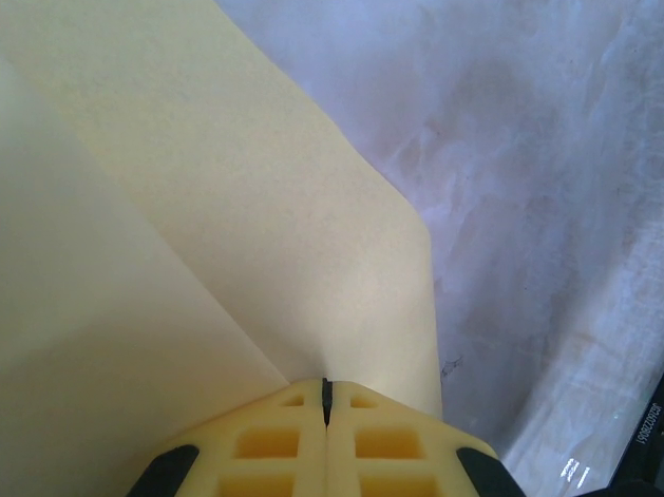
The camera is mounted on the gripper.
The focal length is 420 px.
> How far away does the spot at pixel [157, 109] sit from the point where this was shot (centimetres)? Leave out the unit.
6.4
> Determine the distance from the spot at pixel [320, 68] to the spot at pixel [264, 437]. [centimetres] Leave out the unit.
7.0
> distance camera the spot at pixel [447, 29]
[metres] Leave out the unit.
0.107
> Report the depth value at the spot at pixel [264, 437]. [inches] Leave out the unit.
2.8
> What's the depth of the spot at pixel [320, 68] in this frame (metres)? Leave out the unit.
0.083
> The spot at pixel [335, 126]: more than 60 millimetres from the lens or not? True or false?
True.
